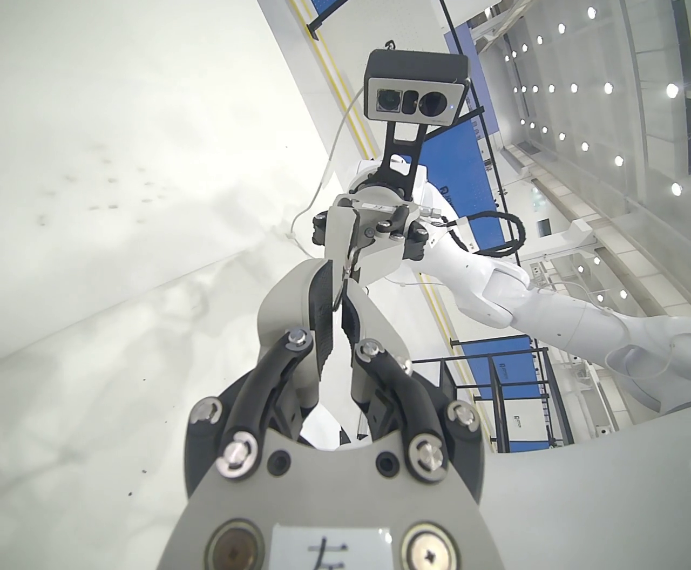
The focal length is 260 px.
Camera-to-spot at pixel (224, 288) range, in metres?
It's roughly 0.29 meters from the lens.
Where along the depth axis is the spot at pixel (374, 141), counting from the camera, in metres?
Maybe 2.84 meters.
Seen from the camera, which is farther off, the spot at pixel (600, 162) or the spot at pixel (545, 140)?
That's the spot at pixel (545, 140).
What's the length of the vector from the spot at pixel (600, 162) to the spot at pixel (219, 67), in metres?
About 7.18 meters, straight-line.
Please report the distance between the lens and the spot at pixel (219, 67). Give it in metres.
Somewhere near 0.34 meters.
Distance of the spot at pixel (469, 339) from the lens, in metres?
The spot at pixel (469, 339) sits about 4.46 meters away.
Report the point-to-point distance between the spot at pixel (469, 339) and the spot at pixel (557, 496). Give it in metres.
About 4.72 meters, straight-line.
